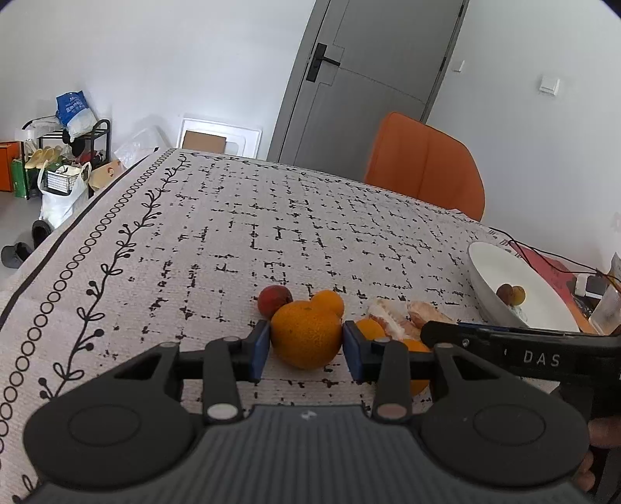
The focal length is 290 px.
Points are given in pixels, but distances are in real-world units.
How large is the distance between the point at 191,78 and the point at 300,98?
0.620 meters

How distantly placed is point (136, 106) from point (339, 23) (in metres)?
1.221

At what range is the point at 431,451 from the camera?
4.4 cm

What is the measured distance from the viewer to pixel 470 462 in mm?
39

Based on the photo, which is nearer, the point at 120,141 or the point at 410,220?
the point at 410,220

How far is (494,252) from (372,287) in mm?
230

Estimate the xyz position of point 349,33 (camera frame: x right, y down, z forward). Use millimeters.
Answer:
(223, -1232, 1216)

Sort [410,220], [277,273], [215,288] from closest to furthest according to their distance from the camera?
1. [215,288]
2. [277,273]
3. [410,220]

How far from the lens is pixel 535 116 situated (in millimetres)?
810

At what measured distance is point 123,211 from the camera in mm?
230

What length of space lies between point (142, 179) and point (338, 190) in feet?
0.914

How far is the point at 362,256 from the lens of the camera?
0.284 m

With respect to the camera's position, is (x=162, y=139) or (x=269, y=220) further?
(x=162, y=139)

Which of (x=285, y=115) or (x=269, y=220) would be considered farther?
(x=285, y=115)

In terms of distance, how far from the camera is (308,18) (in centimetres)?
114.4

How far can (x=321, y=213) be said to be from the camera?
342 mm

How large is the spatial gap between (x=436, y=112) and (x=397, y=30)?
1.860 ft

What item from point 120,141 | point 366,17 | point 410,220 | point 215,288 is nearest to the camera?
point 215,288

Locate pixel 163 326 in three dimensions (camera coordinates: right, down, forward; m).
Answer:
(-0.086, 0.040, 0.154)

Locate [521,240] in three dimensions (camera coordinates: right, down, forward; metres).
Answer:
(0.847, -0.072, 0.919)

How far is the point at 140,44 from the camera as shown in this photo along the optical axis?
3.441 ft

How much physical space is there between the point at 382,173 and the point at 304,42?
3.615 feet

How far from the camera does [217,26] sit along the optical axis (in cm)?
109.7
